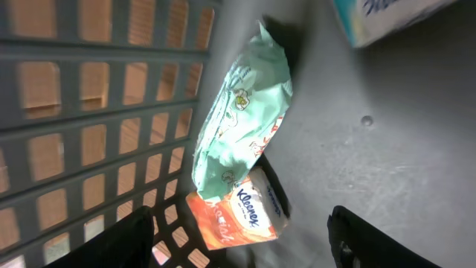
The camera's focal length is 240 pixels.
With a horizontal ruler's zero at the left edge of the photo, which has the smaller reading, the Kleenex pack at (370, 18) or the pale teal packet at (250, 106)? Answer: the pale teal packet
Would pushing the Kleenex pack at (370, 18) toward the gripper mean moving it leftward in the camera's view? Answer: yes
